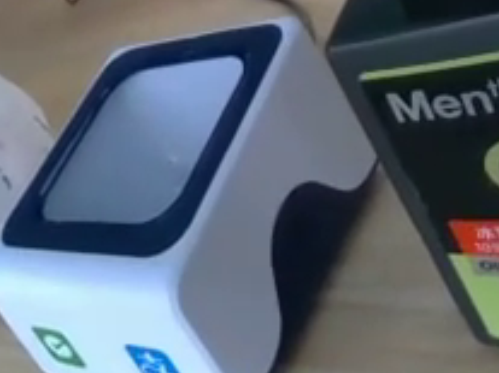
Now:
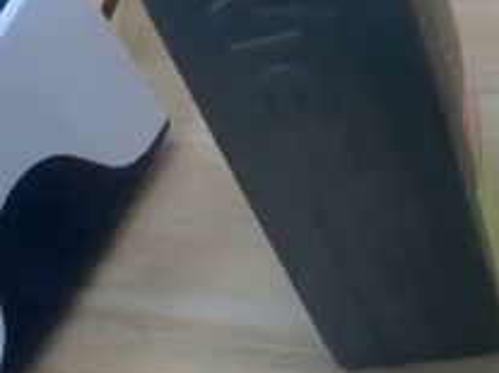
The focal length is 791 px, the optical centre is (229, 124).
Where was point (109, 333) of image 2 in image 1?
[355, 321]
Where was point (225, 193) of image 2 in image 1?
hidden
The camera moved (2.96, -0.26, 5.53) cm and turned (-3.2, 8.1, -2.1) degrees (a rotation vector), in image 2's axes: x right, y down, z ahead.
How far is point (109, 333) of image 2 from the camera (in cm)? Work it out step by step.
Match in image 1: (355, 321)
Lens distortion: small
Corrected for the turn = (355, 321) rotated by (3.2, -8.1, 2.1) degrees = (235, 275)
Disparity in x = 235 - 109 = 126 px
Pixels from centre = 235 - 229 = 6 px
Depth = (focal length × move right - pixels from centre × move ahead) / disparity = (791 × 2.96 - 6 × 5.53) / 126 = (2341.36 - 33.18) / 126 = 2308.18 / 126 = 18.3 cm
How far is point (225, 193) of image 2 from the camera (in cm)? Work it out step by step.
Match in image 1: hidden, so can't triangulate
Depth by eye ≈ 20.4 cm
